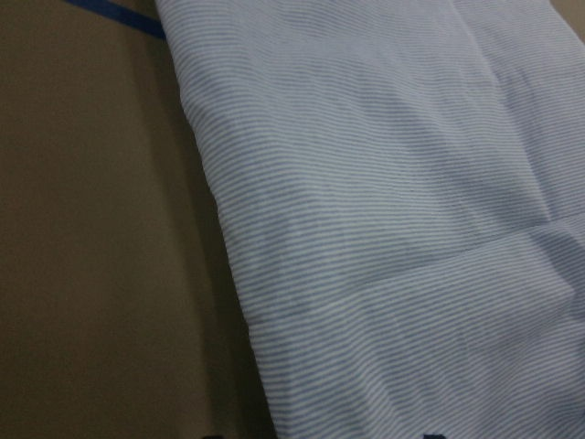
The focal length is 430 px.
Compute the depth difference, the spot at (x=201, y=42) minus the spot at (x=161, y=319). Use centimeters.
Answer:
around 2.7 centimeters
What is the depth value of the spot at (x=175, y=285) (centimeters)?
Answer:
around 17.4 centimeters
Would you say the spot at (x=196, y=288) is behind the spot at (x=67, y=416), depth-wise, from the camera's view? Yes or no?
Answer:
yes
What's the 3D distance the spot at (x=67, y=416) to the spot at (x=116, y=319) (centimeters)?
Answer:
around 3.5 centimeters
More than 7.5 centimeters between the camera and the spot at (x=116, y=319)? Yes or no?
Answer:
yes
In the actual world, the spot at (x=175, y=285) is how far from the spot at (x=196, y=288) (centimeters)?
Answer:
around 0.9 centimeters
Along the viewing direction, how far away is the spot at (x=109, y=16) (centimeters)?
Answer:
around 19.6 centimeters
